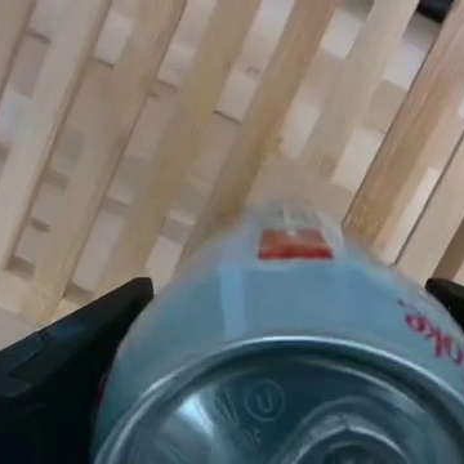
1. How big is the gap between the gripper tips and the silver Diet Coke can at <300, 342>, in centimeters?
5.0 centimeters
